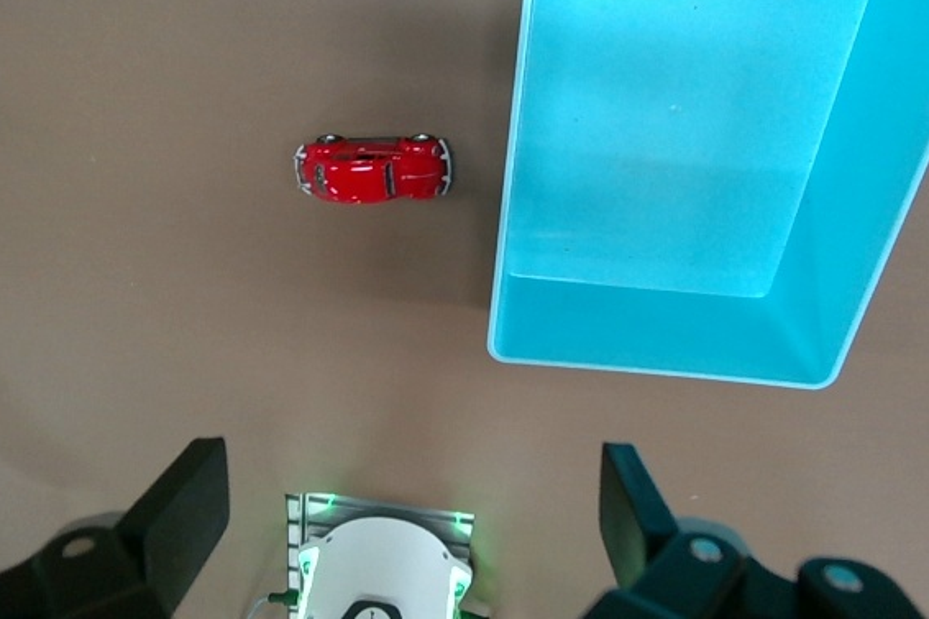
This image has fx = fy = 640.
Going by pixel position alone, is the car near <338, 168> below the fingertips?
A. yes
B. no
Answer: B
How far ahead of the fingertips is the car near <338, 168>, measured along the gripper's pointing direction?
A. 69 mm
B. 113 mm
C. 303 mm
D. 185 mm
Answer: C
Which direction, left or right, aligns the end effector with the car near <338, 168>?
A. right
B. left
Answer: B
